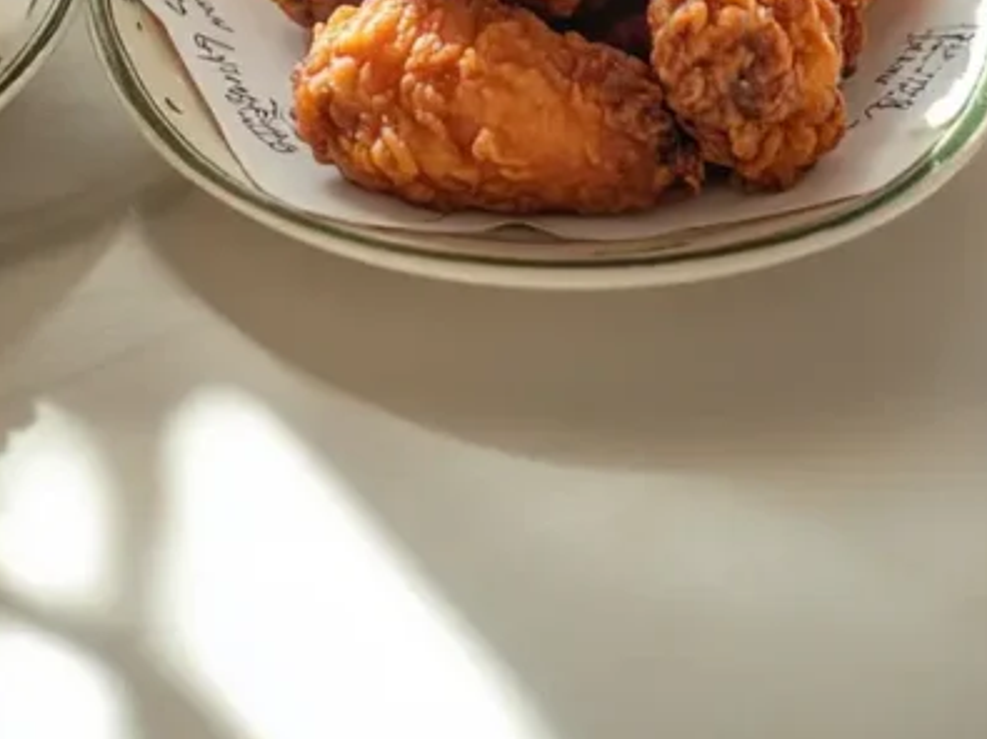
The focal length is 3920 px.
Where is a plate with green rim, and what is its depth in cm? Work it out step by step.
Pixel: (508, 245)
Opposite edges: (111, 68), (955, 168)
Apparent size = √((955 - 111)² + (168 - 68)²) = 850 px
Actual size ≈ 19.5 cm
Distance from the camera = focal length · actual size / apparent size = 3920 · 19.5 / 850 = 89.9 cm
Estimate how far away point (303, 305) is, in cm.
90.8
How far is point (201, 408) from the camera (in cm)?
87.8
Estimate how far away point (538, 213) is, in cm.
89.8
